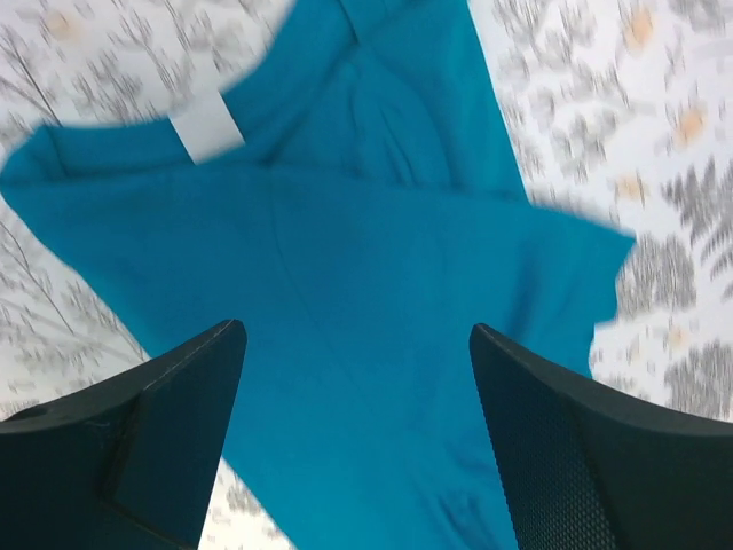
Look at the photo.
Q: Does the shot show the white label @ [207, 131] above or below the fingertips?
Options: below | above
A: above
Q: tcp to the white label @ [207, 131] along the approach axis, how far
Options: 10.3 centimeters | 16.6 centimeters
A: 10.3 centimeters
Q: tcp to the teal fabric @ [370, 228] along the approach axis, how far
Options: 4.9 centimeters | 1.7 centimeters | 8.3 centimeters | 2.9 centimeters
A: 8.3 centimeters
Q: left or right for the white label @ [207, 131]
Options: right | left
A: left
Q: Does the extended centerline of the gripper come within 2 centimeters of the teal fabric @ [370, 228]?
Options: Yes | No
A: No
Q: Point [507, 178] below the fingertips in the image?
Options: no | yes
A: no
